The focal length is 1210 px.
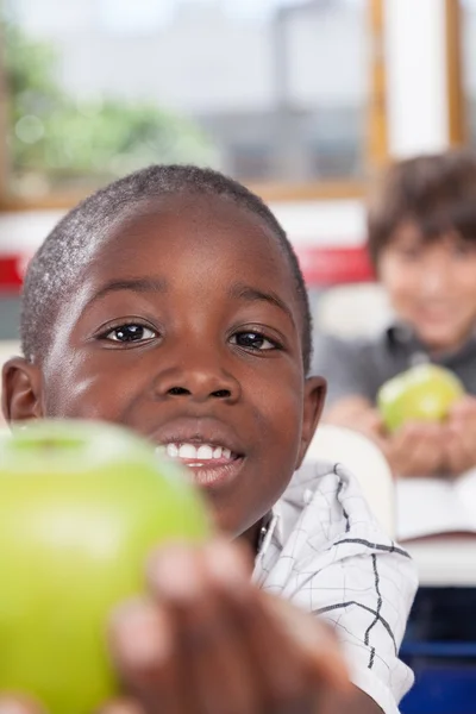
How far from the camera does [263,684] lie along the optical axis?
358mm

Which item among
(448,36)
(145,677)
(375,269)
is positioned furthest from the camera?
(448,36)

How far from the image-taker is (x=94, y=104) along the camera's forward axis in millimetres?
4535

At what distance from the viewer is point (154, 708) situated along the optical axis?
1.15 feet

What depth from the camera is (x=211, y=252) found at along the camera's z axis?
0.84 meters

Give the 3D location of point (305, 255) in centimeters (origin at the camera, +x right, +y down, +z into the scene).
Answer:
(23, -35, 420)

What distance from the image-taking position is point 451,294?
254 centimetres

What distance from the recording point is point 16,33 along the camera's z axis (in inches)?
178

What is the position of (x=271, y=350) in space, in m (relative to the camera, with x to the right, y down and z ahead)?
(0.02, 0.00, 0.87)

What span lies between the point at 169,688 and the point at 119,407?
1.50 feet

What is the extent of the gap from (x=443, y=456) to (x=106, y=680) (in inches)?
60.8

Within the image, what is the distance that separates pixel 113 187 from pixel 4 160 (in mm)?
3610

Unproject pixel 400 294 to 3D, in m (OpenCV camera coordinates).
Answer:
(0.34, -0.13, 2.55)

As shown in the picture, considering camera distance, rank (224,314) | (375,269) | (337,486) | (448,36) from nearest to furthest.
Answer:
(224,314), (337,486), (375,269), (448,36)

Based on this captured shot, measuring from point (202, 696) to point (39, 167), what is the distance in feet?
14.0

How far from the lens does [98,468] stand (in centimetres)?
37

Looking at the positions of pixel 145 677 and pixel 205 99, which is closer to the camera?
pixel 145 677

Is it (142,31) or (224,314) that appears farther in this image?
(142,31)

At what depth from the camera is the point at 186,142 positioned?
4.50 meters

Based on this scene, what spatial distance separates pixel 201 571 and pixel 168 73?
4365 mm

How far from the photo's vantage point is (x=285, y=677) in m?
0.35

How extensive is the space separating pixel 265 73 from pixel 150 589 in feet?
14.1

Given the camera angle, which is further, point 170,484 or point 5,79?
point 5,79
